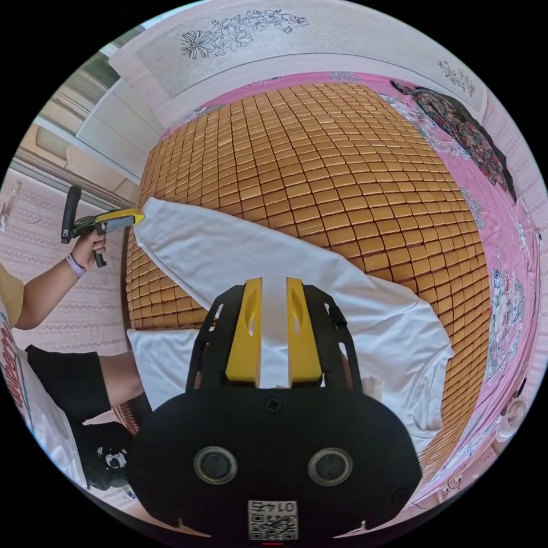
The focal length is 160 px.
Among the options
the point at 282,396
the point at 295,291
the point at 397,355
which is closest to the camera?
the point at 282,396

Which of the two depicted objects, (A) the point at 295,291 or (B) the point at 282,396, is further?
(A) the point at 295,291

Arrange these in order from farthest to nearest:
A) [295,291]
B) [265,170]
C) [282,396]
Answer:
[265,170] > [295,291] > [282,396]

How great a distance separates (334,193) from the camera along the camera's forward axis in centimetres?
20.6

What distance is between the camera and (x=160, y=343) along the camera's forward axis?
0.819 ft

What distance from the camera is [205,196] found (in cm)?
26.0

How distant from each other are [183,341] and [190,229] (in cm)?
19.5

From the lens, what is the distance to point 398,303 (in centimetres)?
16.7

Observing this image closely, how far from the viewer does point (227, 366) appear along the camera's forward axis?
2.41 inches

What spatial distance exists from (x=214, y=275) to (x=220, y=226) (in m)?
0.079

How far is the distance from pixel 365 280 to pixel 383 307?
42 mm

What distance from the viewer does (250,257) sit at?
8.77 inches

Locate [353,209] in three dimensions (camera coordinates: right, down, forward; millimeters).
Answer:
(116, -99, 199)

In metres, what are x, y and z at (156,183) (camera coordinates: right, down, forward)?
(-0.303, -0.252, 0.313)

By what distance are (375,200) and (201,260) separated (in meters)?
0.286

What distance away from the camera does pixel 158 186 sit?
12.08 inches

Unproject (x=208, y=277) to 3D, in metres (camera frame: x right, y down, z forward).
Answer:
(-0.098, -0.003, 0.235)

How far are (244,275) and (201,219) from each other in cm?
13.2

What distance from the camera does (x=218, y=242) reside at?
9.34 inches

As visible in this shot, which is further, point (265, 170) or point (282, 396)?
point (265, 170)

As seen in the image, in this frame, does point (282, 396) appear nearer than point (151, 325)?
Yes

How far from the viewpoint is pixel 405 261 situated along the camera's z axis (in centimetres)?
17.5

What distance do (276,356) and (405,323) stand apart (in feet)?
0.595
